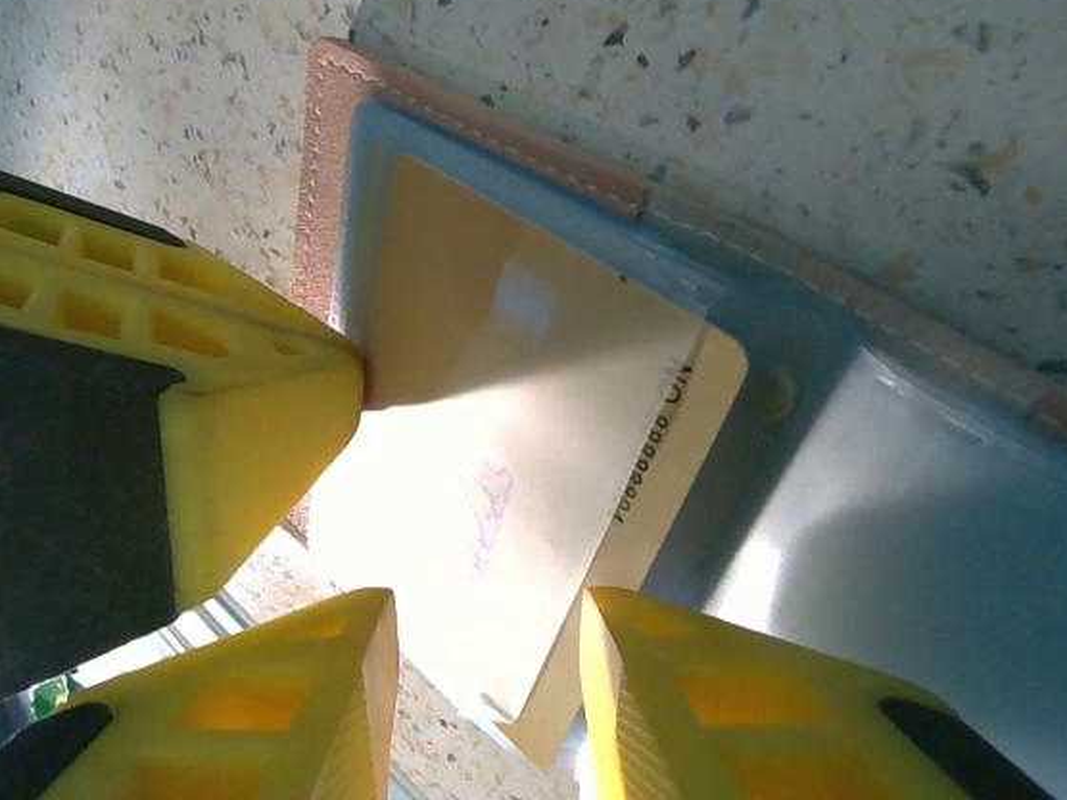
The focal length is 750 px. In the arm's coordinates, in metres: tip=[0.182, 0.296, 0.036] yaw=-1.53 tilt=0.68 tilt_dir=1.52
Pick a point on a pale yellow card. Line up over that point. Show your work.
Pale yellow card: pixel (513, 400)
Going straight down, the gripper lands at: (552, 567)
Gap right in the image ≈ -0.007 m
Gap up in the image ≈ 0.023 m
Image right, in the arm's axes = (cos(yaw), sin(yaw)) = (cos(-1.53), sin(-1.53)) = (0.041, -0.999)
Image up, in the arm's axes = (-sin(yaw), cos(yaw)) = (0.999, 0.041)
Move = gap right × image right + gap up × image up = -0.007 × (0.041, -0.999) + 0.023 × (0.999, 0.041) = (0.023, 0.008) m
New position = tip + move = (0.182, 0.296) + (0.023, 0.008) = (0.205, 0.304) m
Length of the move = √(0.023² + 0.008²) = 0.024 m
Already lined up (within 0.02 m)? 0.024 ≥ 0.02, so no
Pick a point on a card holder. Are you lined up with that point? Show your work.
Card holder: pixel (474, 127)
Going straight down, the gripper lands at: (552, 567)
Gap right in the image ≈ -0.022 m
Gap up in the image ≈ 0.056 m
Image right, in the arm's axes = (cos(yaw), sin(yaw)) = (cos(-1.53), sin(-1.53)) = (0.041, -0.999)
Image up, in the arm's axes = (-sin(yaw), cos(yaw)) = (0.999, 0.041)
Move = gap right × image right + gap up × image up = -0.022 × (0.041, -0.999) + 0.056 × (0.999, 0.041) = (0.055, 0.024) m
New position = tip + move = (0.182, 0.296) + (0.055, 0.024) = (0.237, 0.320) m
Length of the move = √(0.055² + 0.024²) = 0.060 m
Lined up (within 0.02 m)? 0.060 ≥ 0.02, so no
